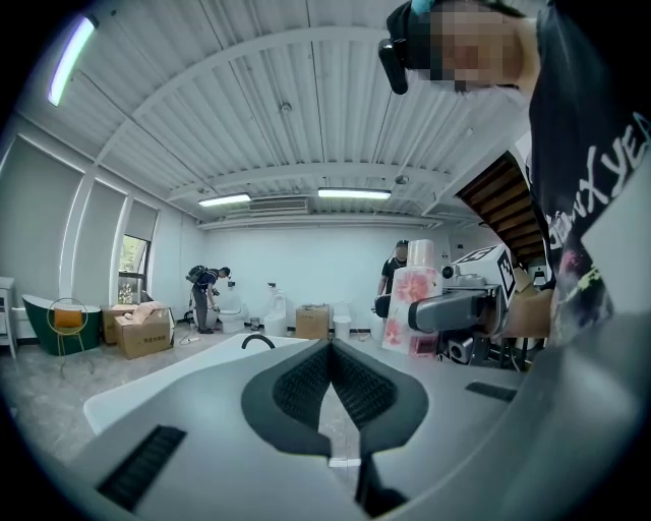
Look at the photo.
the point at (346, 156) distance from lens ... 2.20m
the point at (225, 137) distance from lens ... 1.61m
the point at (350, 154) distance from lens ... 2.14m
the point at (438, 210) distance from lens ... 3.18m
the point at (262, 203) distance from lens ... 3.21m
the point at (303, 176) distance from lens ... 2.39m
